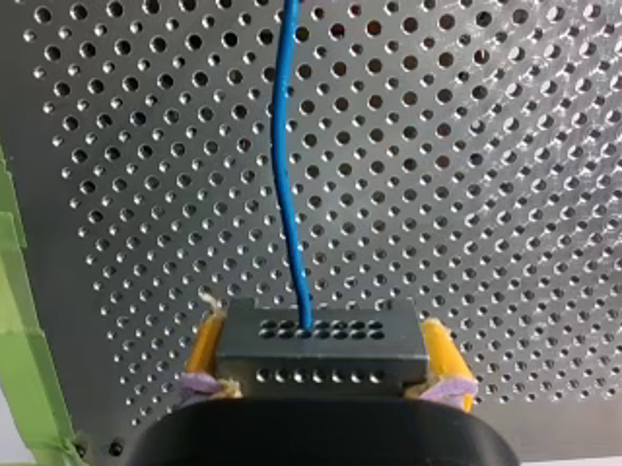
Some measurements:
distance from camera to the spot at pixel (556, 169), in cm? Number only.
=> 37
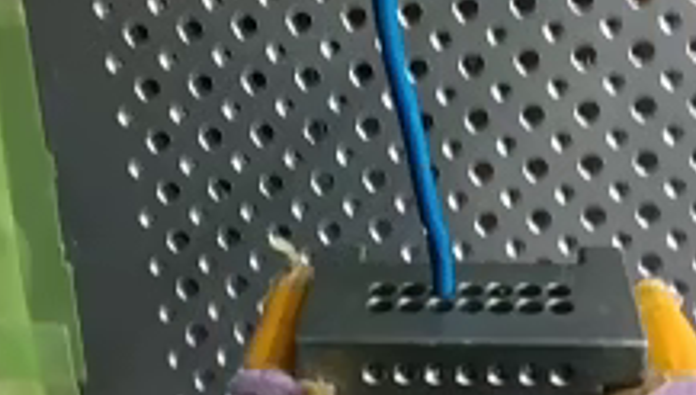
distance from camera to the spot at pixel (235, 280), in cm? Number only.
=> 39
